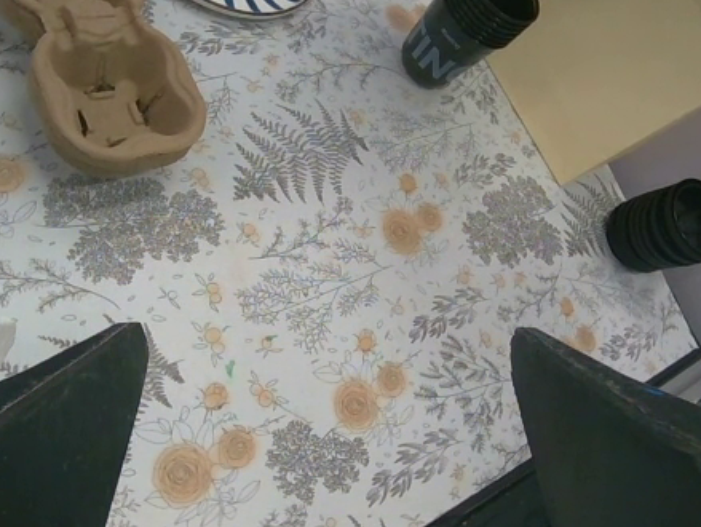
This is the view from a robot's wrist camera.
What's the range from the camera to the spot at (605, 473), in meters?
0.099

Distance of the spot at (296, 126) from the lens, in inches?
22.3

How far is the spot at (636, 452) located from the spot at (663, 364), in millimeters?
717

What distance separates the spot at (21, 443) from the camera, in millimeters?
90

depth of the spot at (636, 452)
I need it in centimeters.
9.0

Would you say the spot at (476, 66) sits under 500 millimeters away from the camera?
No.

